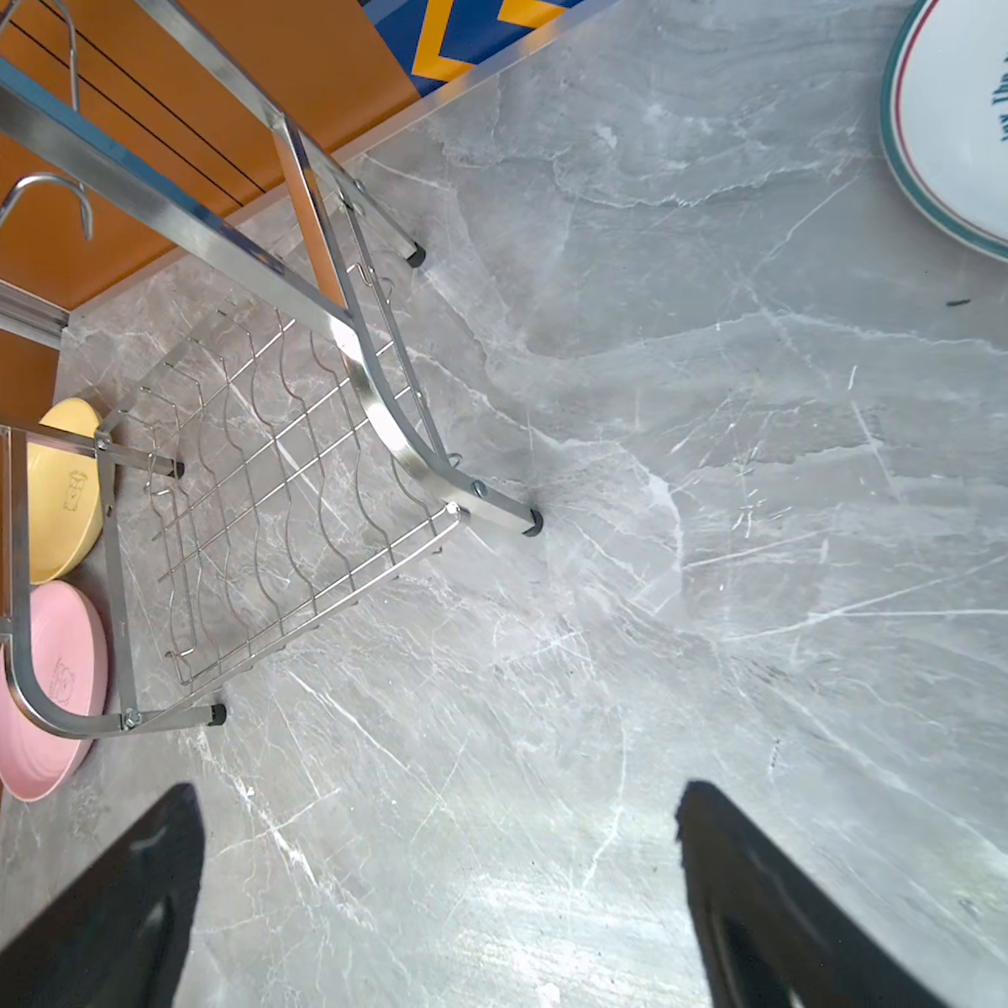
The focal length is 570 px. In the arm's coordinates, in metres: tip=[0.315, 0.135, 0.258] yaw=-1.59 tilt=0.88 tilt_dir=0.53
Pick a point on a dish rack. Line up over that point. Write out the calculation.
Dish rack: pixel (276, 446)
Where the gripper would land: (683, 694)
Gap right in the picture: about -0.315 m
Gap up in the picture: about 0.183 m
Picture right, in the arm's axes = (cos(yaw), sin(yaw)) = (cos(-1.59), sin(-1.59)) = (-0.019, -1.000)
Picture up, in the arm's axes = (-sin(yaw), cos(yaw)) = (1.000, -0.019)
Move = gap right * picture right + gap up * picture up = -0.315 * (-0.019, -1.000) + 0.183 * (1.000, -0.019) = (0.189, 0.312) m
New position = tip + move = (0.315, 0.135) + (0.189, 0.312) = (0.504, 0.447) m
Length of the move = sqrt(0.189^2 + 0.312^2) = 0.365 m
Lined up before the move (within 0.02 m)? 0.365 >= 0.02, so no
